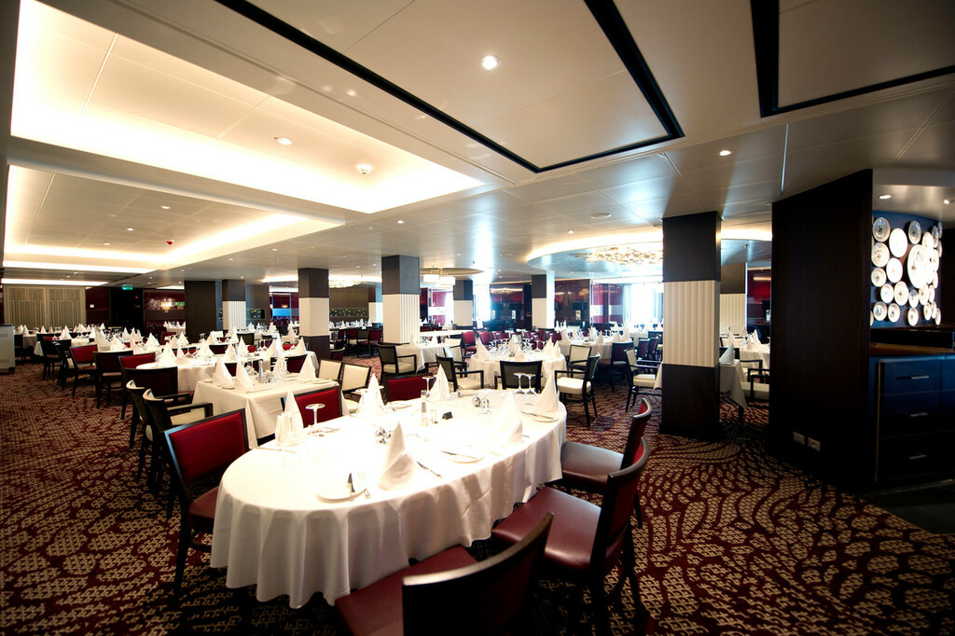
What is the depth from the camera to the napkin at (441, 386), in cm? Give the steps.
Edges: (439, 366), (439, 402)
True size across the line of sight ≈ 26.4 cm
Size in pixels = 402 − 366 = 36 px
Focal length ≈ 370 px
Depth = focal length × true size ÷ size in pixels = 370 × 26.4 ÷ 36 = 271.3 cm
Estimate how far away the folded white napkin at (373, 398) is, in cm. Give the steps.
Edges: (374, 373), (369, 417)
True size across the line of sight ≈ 29.3 cm
Size in pixels = √((374 − 369)² + (417 − 373)²) = 44 px
Depth = focal length × true size ÷ size in pixels = 370 × 29.3 ÷ 44 = 246.4 cm
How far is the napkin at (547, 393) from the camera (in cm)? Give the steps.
Edges: (549, 377), (549, 413)
True size across the line of sight ≈ 25.1 cm
Size in pixels = 413 − 377 = 36 px
Depth = focal length × true size ÷ size in pixels = 370 × 25.1 ÷ 36 = 258.0 cm
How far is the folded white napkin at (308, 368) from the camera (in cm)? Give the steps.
Edges: (307, 351), (307, 381)
True size across the line of sight ≈ 30.2 cm
Size in pixels = 381 − 351 = 30 px
Depth = focal length × true size ÷ size in pixels = 370 × 30.2 ÷ 30 = 372.5 cm
